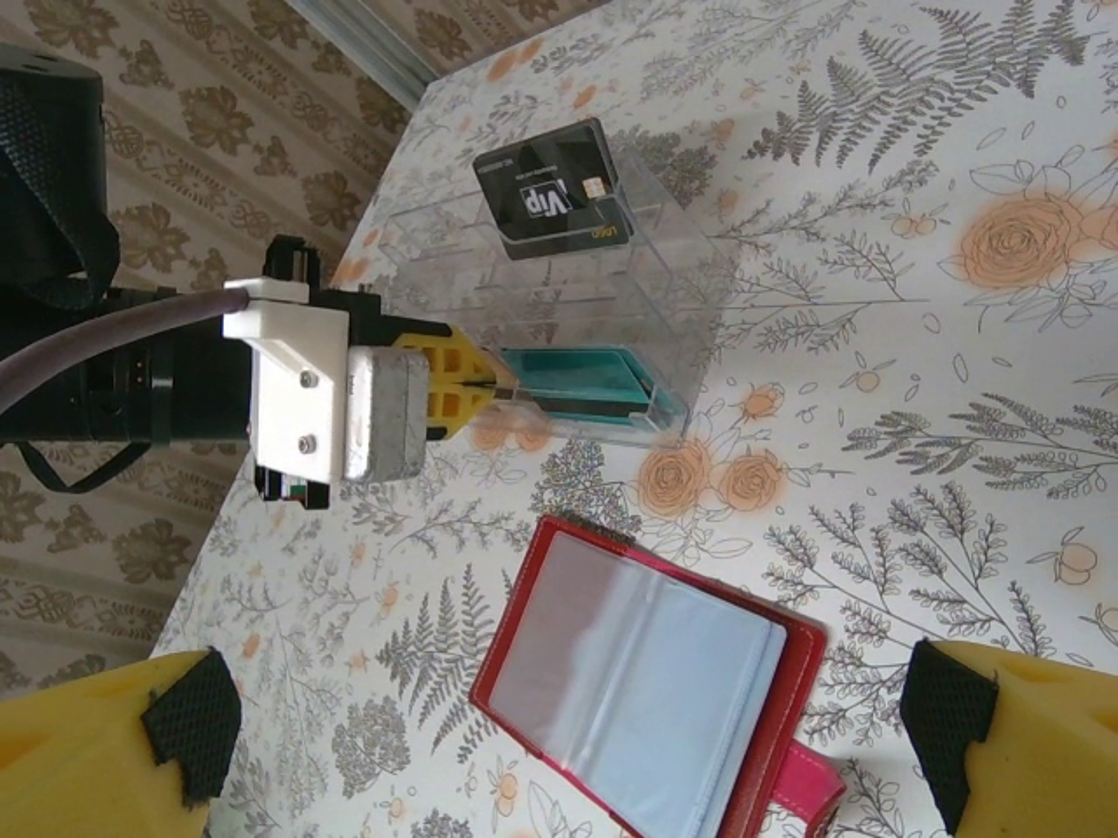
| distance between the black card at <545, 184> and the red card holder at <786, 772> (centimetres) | 27 |
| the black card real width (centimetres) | 5 |
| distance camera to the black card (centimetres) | 33 |
